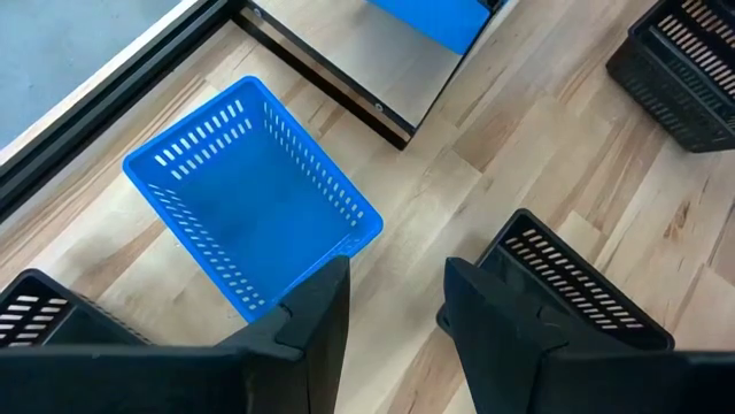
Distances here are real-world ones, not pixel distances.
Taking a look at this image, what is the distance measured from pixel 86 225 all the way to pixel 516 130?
39.1 cm

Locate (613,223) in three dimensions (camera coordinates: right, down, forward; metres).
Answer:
(0.238, 0.013, 0.360)

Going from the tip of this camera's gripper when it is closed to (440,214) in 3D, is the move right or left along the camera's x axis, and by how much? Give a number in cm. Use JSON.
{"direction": "right", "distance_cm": 5.4}

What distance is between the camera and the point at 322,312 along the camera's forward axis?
0.229 ft

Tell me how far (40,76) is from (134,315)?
1335 mm

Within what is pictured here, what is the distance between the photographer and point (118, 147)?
12.32 inches

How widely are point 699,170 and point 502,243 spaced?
0.25 m

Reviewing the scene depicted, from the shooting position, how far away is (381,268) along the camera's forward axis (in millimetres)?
320

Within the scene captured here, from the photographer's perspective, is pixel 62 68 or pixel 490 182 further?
pixel 62 68

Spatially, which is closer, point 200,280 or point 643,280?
point 200,280

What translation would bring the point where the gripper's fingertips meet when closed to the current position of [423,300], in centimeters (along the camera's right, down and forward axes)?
(3.5, 5.8, 21.0)

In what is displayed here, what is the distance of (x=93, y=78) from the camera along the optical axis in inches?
12.57

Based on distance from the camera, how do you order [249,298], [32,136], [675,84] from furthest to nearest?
[675,84] → [32,136] → [249,298]

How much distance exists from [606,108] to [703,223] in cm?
15.1

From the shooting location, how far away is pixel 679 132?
1.237 ft

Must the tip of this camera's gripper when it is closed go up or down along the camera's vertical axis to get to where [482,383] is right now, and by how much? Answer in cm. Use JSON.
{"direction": "down", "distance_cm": 1.9}

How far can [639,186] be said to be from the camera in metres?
0.37

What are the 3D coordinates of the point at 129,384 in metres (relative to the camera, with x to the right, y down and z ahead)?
(-0.022, 0.016, 0.034)

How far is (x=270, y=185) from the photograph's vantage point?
31.9 cm

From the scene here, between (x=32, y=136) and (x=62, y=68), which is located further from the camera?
(x=62, y=68)

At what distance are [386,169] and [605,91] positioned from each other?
259mm

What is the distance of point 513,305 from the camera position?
7.4 cm

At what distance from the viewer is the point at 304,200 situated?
319 mm

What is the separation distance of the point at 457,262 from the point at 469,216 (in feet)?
0.82

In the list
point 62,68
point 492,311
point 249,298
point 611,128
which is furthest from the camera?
point 62,68

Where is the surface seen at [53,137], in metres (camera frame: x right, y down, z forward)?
(-0.254, -0.059, 0.295)

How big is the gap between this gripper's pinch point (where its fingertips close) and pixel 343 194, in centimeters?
18.2
